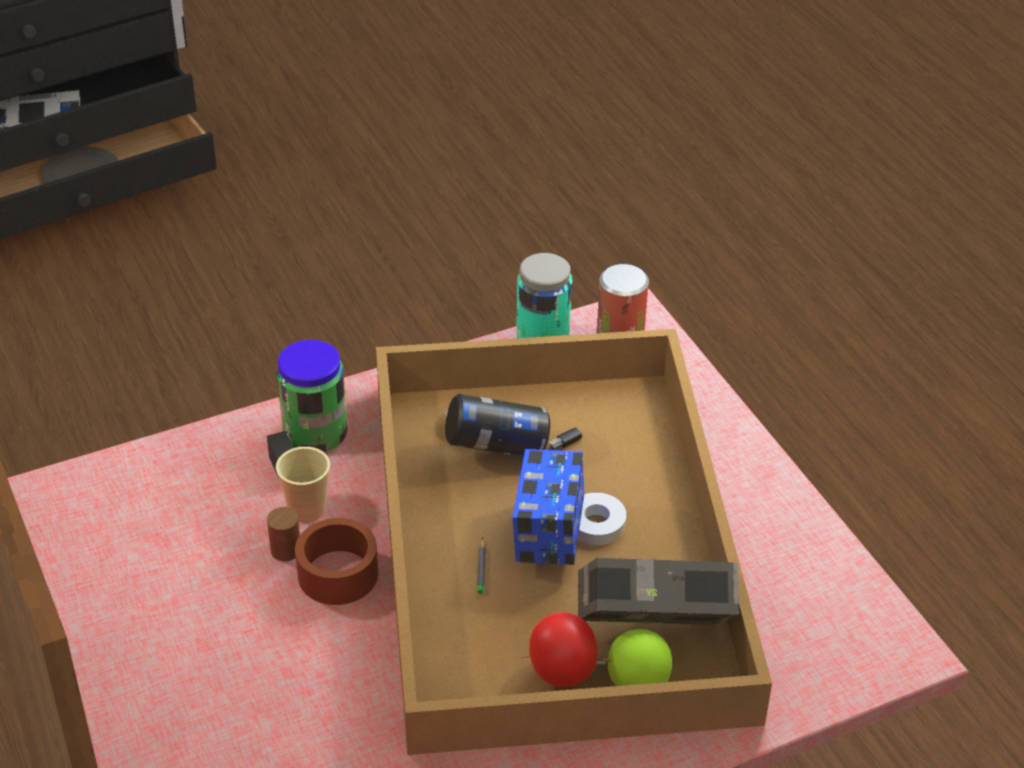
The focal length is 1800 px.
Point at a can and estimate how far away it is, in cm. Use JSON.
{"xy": [496, 425], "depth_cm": 225.5}
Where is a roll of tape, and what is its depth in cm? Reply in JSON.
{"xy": [604, 528], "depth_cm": 220.0}
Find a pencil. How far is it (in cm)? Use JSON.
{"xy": [481, 568], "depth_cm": 216.5}
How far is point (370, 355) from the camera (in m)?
3.690
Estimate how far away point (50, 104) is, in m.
3.936
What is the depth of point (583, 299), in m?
3.832
